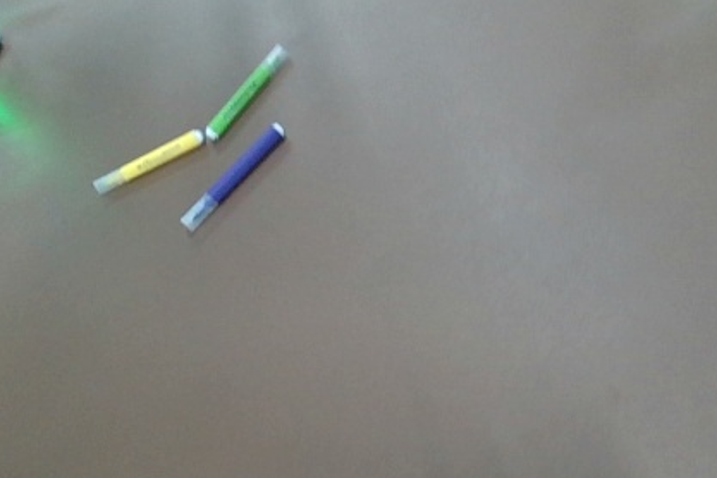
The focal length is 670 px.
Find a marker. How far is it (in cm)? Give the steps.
Position in the image: (267, 143)
Endpoints: (184, 226), (283, 127)
Size in the image = √((283 − 184)² + (226 − 127)²) = 140 px
True size ≈ 13.3 cm
Distance from the camera = focal length × true size / size in the image = 670 × 13.3 / 140 = 63.6 cm
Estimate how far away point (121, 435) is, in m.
0.509
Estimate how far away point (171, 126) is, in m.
0.746
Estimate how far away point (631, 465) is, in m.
0.366
